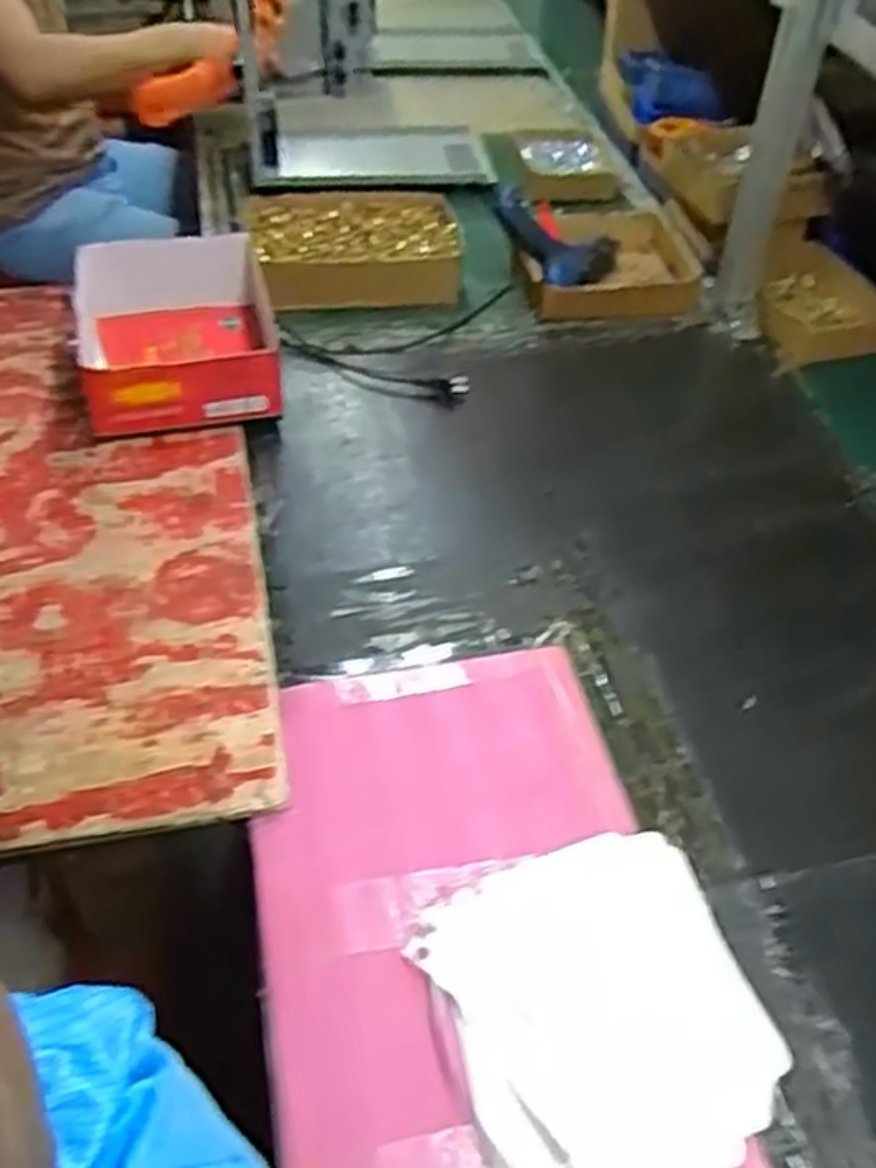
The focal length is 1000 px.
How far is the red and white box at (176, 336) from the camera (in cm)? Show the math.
Edges: (75, 336), (278, 336)
Real size ≈ 22.7 cm
Size in the image = 278 - 75 = 203 px
Distance from the camera = focal length · real size / size in the image = 1000 · 22.7 / 203 = 111.8 cm
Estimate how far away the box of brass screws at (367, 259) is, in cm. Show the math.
Edges: (256, 254), (462, 246)
Real size ≈ 27.3 cm
Size in the image = √((462 - 256)² + (254 - 246)²) = 206 px
Distance from the camera = focal length · real size / size in the image = 1000 · 27.3 / 206 = 132.5 cm
